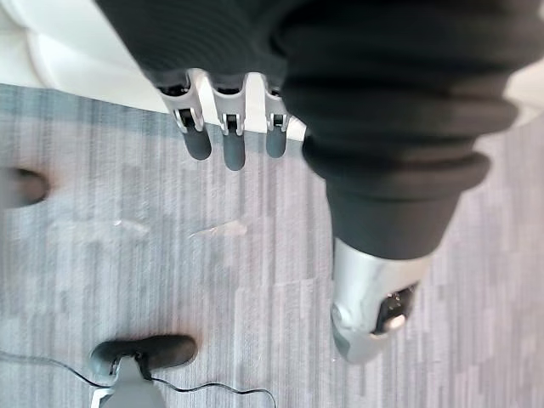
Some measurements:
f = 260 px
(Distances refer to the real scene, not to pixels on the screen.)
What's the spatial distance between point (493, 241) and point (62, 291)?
About 165.5 cm.
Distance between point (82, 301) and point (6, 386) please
About 18.1 cm.
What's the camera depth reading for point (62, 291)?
About 48.6 cm.
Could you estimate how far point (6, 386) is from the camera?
About 44.2 cm.
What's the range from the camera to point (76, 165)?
About 49.5 cm.
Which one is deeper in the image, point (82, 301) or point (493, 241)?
Point (493, 241).
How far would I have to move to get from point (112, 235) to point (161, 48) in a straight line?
About 56.4 cm.
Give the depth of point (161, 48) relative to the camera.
About 5.8 cm.
